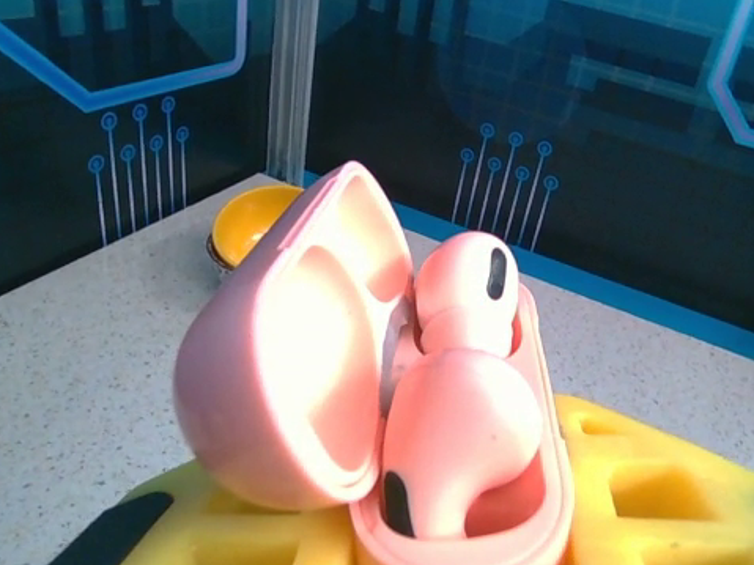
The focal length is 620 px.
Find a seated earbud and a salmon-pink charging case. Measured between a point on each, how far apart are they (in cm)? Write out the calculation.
Seated earbud: pixel (463, 428), depth ≈ 5.5 cm
Salmon-pink charging case: pixel (337, 255), depth ≈ 7.3 cm
Gap across the image ≈ 2.0 cm
Depth gap = 7.3 - 5.5 = 1.8 cm
Total distance = sqrt(gap across the image^2 + depth gap^2) = sqrt(2.0^2 + 1.8^2) = 2.7 cm
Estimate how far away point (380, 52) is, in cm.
76.1
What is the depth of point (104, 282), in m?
0.566
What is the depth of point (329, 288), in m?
0.069
